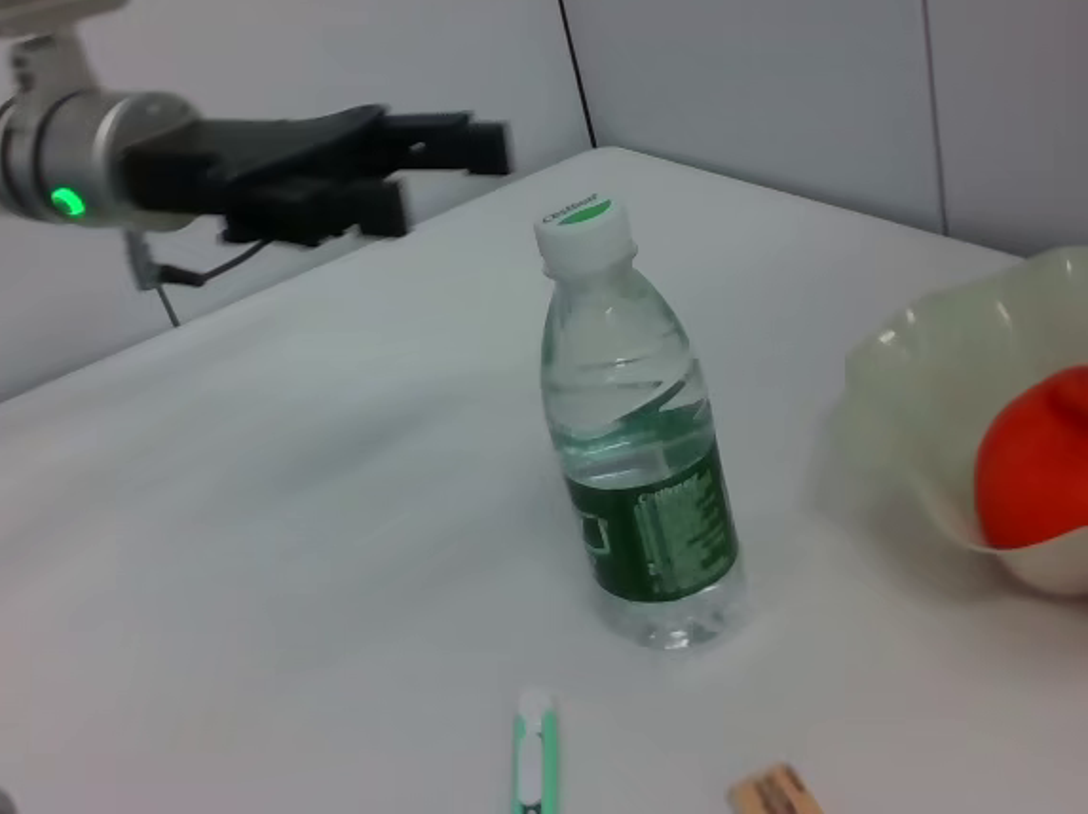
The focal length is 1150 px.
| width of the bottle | 5.8cm |
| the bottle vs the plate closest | the bottle |
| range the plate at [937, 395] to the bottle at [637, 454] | 17.8cm |
